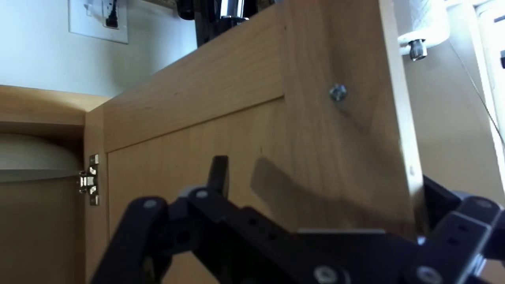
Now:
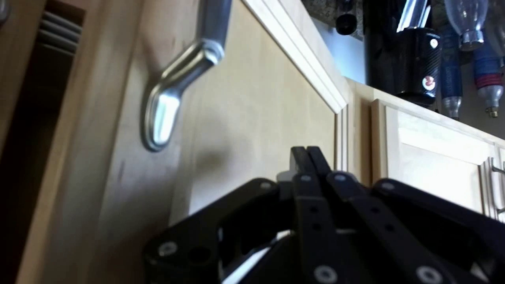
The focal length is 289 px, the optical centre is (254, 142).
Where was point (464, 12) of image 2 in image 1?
out of view
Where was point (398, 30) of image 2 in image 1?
[218, 18]
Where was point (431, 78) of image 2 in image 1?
hidden
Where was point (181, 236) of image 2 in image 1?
on the gripper
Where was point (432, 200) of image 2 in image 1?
on the gripper
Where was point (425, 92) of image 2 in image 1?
hidden
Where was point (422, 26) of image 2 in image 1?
[237, 14]
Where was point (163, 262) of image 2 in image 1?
on the gripper
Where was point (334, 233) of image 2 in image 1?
on the gripper
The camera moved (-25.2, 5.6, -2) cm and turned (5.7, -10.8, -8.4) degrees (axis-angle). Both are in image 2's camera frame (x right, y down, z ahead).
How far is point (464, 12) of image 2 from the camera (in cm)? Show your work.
Match in image 1: out of view, so can't triangulate
Depth: about 67.2 cm
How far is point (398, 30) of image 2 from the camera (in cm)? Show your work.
Match in image 1: (218, 18)
Lens distortion: small
With the camera's turn undone = (218, 18) rotated by (-5.7, 10.8, 8.4) degrees = (289, 51)
Disparity in x = 289 - 398 = -109 px
Pixels from centre = 289 - 254 = 35 px
Depth = (focal length * move right - pixels from centre * move ahead) / disparity = (289 * (-25.2) - 35 * (-2)) / (-109) = (-7282.8 - (-70)) / (-109) = -7212.8 / (-109) = 66.2 cm
